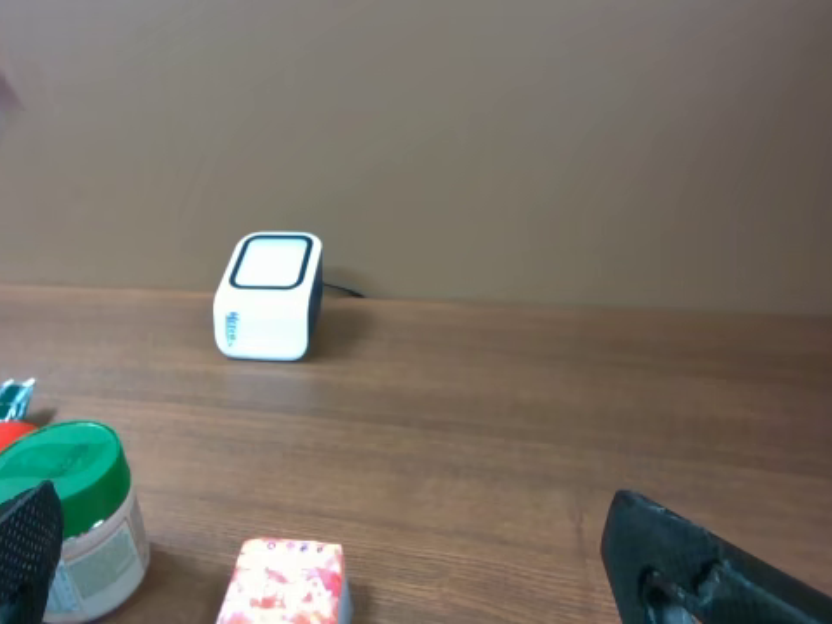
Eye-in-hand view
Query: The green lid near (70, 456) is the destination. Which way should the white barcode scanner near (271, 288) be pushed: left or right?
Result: left
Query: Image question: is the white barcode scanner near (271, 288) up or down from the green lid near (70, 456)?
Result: up
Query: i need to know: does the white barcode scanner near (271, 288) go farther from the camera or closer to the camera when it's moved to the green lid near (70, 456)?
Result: closer
